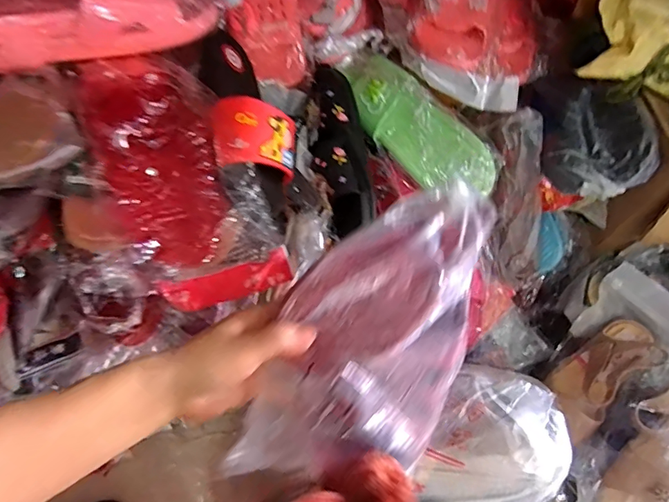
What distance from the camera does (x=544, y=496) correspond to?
59.0 cm

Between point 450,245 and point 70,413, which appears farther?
point 450,245

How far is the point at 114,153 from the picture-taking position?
430mm

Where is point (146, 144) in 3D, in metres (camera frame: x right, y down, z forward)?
(-0.173, -0.098, 0.431)

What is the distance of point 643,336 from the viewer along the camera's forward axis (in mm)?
671

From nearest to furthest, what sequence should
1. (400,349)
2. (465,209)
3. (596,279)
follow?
(400,349)
(465,209)
(596,279)

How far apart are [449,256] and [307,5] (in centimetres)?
42.6

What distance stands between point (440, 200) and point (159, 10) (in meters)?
0.330

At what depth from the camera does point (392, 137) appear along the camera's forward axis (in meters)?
0.679

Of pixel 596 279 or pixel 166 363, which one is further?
pixel 596 279

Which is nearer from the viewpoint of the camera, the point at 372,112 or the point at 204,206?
the point at 204,206

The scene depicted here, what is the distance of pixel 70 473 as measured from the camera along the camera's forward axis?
0.310 meters

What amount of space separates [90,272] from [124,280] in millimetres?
36

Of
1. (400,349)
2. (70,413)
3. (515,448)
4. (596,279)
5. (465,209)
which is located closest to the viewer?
(70,413)

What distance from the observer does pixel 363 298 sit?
363 millimetres

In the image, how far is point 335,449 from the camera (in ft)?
1.130

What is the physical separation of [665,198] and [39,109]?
758mm

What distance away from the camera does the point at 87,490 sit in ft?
2.407

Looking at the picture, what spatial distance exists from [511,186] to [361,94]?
0.252 metres

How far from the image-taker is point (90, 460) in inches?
12.39

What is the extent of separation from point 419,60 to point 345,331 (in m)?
0.434

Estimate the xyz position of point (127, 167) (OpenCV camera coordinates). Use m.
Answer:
(-0.190, -0.077, 0.431)

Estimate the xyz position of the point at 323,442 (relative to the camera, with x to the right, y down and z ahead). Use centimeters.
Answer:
(-0.8, 14.0, 34.2)
